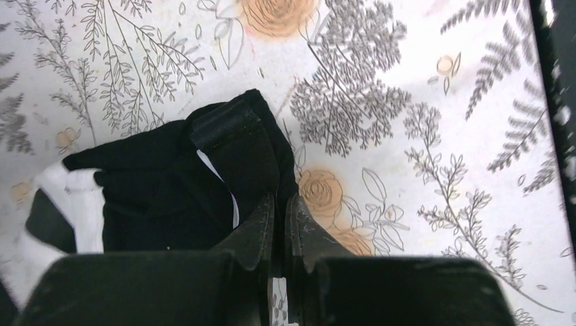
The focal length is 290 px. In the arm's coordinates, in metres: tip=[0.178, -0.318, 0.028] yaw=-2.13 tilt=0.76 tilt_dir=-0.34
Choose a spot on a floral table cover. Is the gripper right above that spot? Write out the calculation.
Floral table cover: pixel (397, 81)
Where the gripper would land: (291, 195)
Offset right in the picture ≈ 0.054 m
Offset up in the picture ≈ 0.061 m
Picture right, in the arm's axes = (cos(yaw), sin(yaw)) = (cos(-2.13), sin(-2.13)) = (-0.531, -0.848)
Picture up, in the arm's axes = (-sin(yaw), cos(yaw)) = (0.848, -0.531)
Move = offset right * picture right + offset up * picture up = 0.054 * (-0.531, -0.848) + 0.061 * (0.848, -0.531) = (0.023, -0.078) m
Goal = tip + move = (0.178, -0.318) + (0.023, -0.078) = (0.201, -0.396) m
Distance to move = sqrt(0.023^2 + (-0.078)^2) = 0.081 m
Lined up (within 0.02 m)? 0.081 >= 0.02, so no
